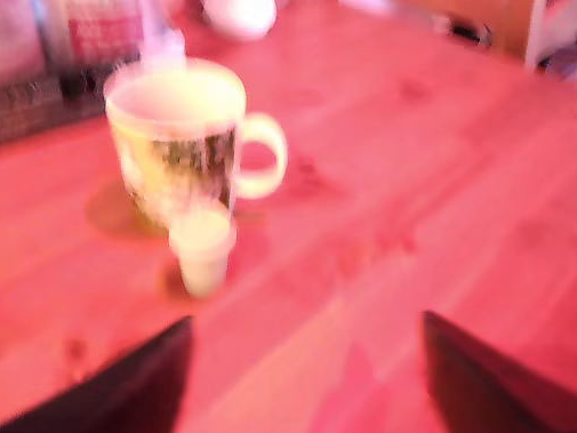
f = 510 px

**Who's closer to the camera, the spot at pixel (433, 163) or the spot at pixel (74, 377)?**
The spot at pixel (74, 377).

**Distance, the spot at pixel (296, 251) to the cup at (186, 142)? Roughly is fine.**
10 centimetres.

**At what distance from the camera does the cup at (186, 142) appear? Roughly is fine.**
29 centimetres.

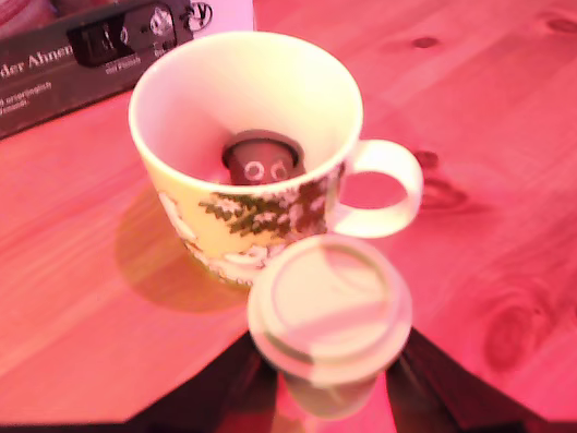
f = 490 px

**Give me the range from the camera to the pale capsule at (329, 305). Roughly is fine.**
11 centimetres.

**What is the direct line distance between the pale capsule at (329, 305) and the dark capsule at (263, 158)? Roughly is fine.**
13 centimetres.

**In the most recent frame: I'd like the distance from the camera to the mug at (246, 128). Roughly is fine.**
23 centimetres.

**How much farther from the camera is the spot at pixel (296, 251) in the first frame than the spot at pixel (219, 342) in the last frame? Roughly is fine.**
13 centimetres.

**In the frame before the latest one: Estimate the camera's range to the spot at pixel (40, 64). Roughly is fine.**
38 centimetres.

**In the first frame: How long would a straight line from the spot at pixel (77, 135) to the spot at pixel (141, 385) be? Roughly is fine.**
36 centimetres.

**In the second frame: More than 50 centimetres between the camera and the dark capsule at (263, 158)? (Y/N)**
N.

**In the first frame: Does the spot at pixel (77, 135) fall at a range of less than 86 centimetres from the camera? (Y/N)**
Y.

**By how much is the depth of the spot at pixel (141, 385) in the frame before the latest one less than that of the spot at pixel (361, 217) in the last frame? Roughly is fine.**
12 centimetres.

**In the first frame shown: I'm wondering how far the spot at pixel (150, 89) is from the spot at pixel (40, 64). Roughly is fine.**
11 centimetres.

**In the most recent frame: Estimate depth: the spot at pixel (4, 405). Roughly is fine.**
19 centimetres.

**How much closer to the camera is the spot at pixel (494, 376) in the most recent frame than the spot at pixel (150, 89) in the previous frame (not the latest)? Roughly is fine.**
13 centimetres.

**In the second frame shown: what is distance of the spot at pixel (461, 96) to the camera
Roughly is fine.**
30 centimetres.

